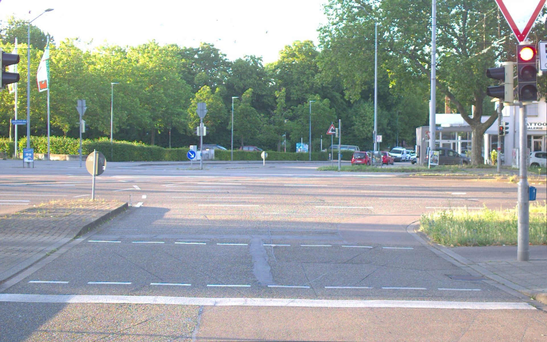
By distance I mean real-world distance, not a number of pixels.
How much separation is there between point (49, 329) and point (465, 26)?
66.3 meters

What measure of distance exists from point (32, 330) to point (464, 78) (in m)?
56.7

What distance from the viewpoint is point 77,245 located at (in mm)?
15212

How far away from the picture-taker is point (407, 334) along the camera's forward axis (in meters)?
8.66

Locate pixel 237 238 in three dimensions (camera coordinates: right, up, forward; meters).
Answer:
(-0.59, -1.22, 16.77)

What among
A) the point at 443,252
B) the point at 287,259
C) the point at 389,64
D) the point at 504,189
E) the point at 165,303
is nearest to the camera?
the point at 165,303

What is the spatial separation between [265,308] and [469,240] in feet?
24.9

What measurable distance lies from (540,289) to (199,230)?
791 centimetres

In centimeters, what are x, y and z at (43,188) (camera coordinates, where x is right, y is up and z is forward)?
(-704, -64, 3011)

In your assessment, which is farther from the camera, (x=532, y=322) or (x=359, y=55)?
(x=359, y=55)

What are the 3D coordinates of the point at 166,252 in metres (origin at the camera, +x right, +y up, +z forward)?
(-1.60, -1.27, 14.78)

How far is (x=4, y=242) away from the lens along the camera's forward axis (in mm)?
15323

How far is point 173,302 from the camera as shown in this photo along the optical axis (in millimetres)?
10114

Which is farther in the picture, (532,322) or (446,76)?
(446,76)

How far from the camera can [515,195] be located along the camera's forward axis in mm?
30182

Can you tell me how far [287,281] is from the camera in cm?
1201

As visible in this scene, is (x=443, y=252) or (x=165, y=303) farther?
(x=443, y=252)

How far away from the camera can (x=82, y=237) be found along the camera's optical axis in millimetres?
16213

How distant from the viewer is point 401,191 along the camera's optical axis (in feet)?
104

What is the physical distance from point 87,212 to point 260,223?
3.59 meters

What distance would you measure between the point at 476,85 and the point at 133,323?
185 feet

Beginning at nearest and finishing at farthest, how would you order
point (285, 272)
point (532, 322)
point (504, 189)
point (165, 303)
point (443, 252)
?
point (532, 322)
point (165, 303)
point (285, 272)
point (443, 252)
point (504, 189)

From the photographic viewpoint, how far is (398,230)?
64.4 feet
